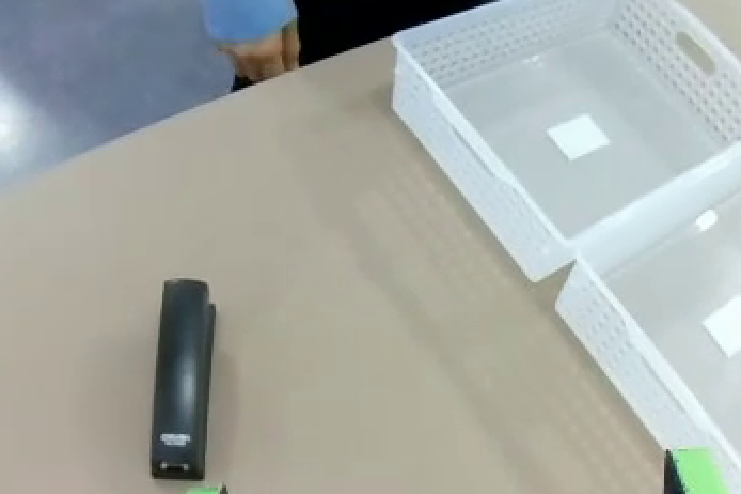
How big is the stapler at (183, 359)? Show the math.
True span ≈ 12.1 cm
Edge pixels: (175, 480), (189, 279)
Span in pixels = √((189 - 175)² + (480 - 279)²) = 201 px
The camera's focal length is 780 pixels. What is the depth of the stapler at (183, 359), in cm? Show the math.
Distance from the camera = focal length × true span / span in pixels = 780 × 12.1 / 201 = 47.0 cm
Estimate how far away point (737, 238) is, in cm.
63.0
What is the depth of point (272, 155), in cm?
58.7
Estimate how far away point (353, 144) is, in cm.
60.6
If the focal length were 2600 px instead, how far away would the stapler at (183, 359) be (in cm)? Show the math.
Distance from the camera = focal length × true span / span in pixels = 2600 × 12.1 / 201 = 156.5 cm
